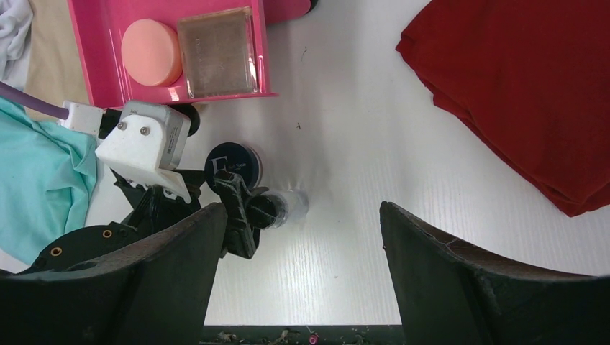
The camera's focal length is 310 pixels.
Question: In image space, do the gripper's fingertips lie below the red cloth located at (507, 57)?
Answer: Yes.

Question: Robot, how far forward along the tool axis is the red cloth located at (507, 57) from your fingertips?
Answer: The red cloth located at (507, 57): 17.3 cm.

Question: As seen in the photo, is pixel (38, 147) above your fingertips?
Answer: Yes.

